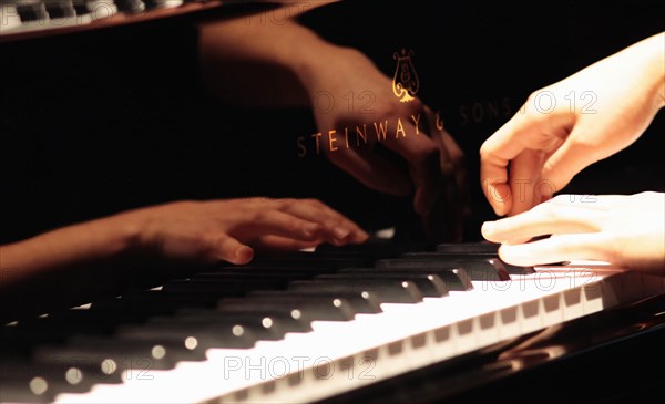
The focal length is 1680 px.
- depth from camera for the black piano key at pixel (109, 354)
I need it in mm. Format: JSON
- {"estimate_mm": 943}
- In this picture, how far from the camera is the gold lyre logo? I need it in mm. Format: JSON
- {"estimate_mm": 1201}
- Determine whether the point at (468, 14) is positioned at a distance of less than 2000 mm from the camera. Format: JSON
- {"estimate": true}
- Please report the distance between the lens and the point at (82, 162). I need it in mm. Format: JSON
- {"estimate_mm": 1021}
